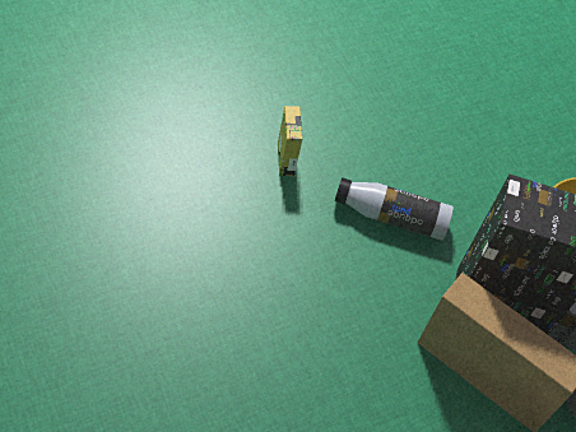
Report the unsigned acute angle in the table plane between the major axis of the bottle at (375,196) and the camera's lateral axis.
roughly 16°
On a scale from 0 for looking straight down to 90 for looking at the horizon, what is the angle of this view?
roughly 34°
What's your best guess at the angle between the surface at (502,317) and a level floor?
roughly 0°
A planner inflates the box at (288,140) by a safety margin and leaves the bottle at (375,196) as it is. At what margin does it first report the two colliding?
roughly 6 cm
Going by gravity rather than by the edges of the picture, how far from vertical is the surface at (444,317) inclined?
roughly 0°
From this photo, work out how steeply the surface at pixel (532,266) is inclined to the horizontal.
roughly 90°
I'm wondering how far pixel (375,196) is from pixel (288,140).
roughly 12 cm
